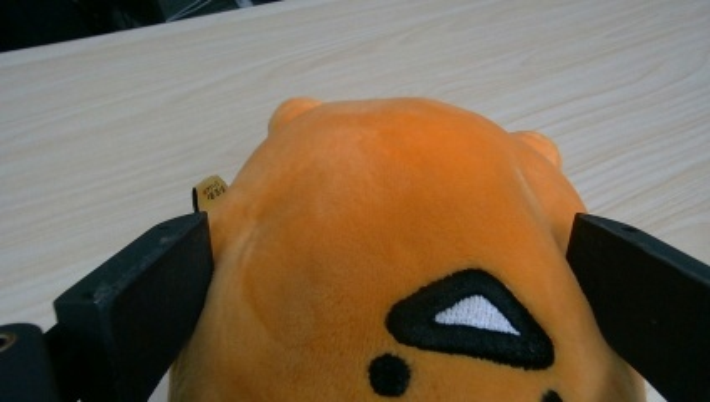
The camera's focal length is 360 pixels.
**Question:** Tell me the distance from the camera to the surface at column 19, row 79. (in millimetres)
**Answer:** Roughly 264 mm.

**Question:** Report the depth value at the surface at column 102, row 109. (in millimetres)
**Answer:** Roughly 244 mm.

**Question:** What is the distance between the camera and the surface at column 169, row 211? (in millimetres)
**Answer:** Roughly 193 mm.

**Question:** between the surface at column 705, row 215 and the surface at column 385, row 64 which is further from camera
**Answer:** The surface at column 385, row 64.

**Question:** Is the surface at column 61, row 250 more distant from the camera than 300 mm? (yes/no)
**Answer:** No.

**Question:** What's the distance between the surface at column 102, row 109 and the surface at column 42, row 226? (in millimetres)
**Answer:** Roughly 95 mm.

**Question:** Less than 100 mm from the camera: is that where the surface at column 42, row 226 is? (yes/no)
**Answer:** No.

